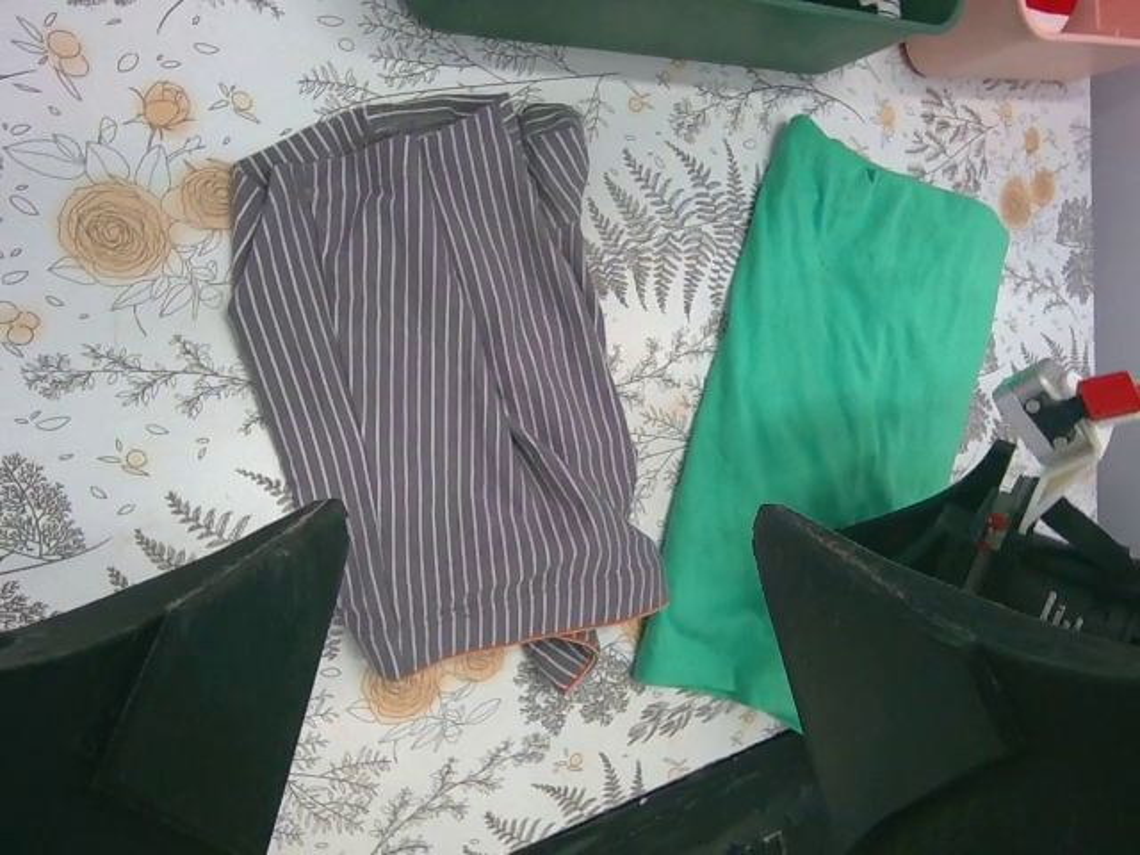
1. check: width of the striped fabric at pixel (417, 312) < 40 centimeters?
yes
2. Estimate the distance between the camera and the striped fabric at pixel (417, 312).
about 32.3 centimeters
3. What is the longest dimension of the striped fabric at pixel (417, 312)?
about 25.8 centimeters
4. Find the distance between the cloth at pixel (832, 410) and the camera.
about 44.3 centimeters
